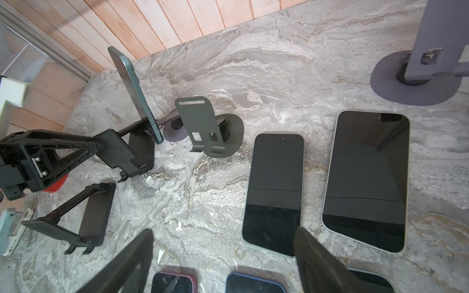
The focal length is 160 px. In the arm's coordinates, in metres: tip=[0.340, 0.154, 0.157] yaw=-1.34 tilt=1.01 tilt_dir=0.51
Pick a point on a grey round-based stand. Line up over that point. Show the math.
Grey round-based stand: at (412, 92)
Where the gripper would land: (265, 235)
Gap right in the image ≈ 0.203 m
Gap up in the image ≈ 0.148 m
Image right, in the arm's axes = (cos(yaw), sin(yaw)) = (cos(-1.34), sin(-1.34)) = (0.229, -0.973)
Image up, in the arm's axes = (-sin(yaw), cos(yaw)) = (0.973, 0.229)
Move = gap right * image right + gap up * image up = 0.203 * (0.229, -0.973) + 0.148 * (0.973, 0.229) = (0.190, -0.164) m
Goal = tip + move = (0.340, 0.154) + (0.190, -0.164) = (0.530, -0.010) m
Length of the move = sqrt(0.190^2 + (-0.164)^2) = 0.251 m
Lined up already (within 0.02 m)? 0.251 >= 0.02, so no
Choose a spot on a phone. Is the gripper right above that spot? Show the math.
Phone: at (272, 214)
Where the gripper would land: (265, 235)
Gap right in the image ≈ 0.012 m
Gap up in the image ≈ 0.023 m
Image right, in the arm's axes = (cos(yaw), sin(yaw)) = (cos(-1.34), sin(-1.34)) = (0.229, -0.973)
Image up, in the arm's axes = (-sin(yaw), cos(yaw)) = (0.973, 0.229)
Move = gap right * image right + gap up * image up = 0.012 * (0.229, -0.973) + 0.023 * (0.973, 0.229) = (0.025, -0.006) m
Goal = tip + move = (0.340, 0.154) + (0.025, -0.006) = (0.365, 0.148) m
Length of the move = sqrt(0.025^2 + (-0.006)^2) = 0.026 m
Lined up (within 0.02 m)? 0.026 >= 0.02, so no
